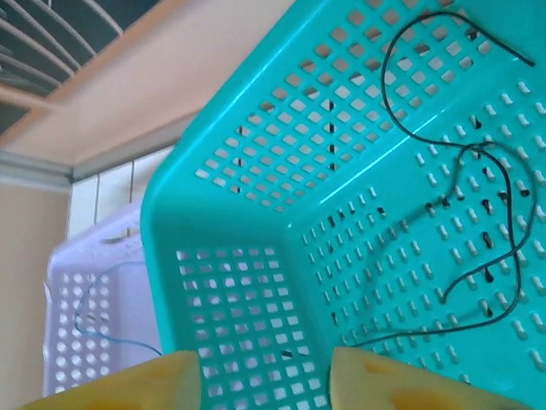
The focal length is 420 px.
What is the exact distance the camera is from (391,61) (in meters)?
0.22

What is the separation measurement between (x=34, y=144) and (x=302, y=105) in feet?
1.66

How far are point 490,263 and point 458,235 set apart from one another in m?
0.02

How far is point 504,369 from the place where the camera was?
207 millimetres

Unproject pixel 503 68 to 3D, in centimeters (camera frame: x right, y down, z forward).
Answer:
(12.3, -7.3, 22.6)

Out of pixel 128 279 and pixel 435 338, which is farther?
pixel 128 279

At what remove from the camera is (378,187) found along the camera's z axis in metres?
0.27

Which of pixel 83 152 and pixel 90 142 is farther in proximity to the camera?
pixel 83 152

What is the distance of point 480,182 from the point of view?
22.8 centimetres

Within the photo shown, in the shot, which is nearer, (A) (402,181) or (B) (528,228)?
(B) (528,228)

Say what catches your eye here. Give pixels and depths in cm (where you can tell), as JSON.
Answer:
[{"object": "lavender basket", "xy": [89, 277], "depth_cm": 46.4}, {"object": "blue strand", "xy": [108, 338]}, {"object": "teal basket", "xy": [257, 277], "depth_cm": 28.3}, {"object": "black cable", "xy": [514, 247]}]

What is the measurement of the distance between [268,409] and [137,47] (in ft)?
0.95

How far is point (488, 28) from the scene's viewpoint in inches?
8.31

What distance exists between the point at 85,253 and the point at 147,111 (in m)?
0.17

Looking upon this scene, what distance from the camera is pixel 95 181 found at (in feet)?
1.93

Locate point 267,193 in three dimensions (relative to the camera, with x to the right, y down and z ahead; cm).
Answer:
(-0.4, -0.8, 28.7)

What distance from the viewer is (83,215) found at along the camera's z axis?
0.60m

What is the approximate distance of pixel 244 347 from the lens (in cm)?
25.3
